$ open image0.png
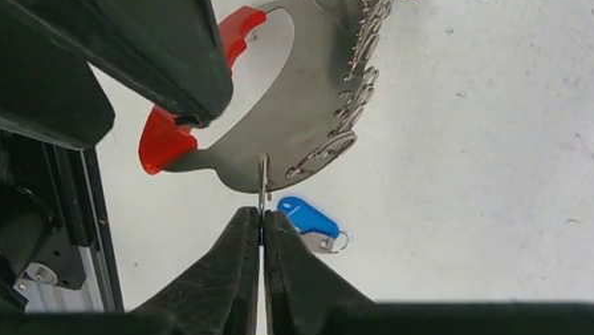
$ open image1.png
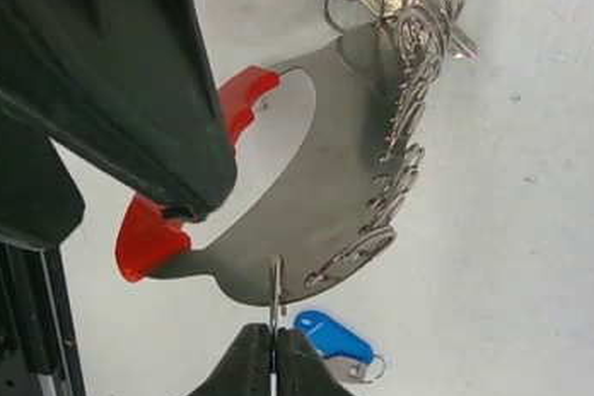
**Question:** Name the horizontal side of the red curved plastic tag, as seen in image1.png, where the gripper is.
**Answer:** right

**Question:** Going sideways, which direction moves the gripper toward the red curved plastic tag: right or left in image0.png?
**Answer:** left

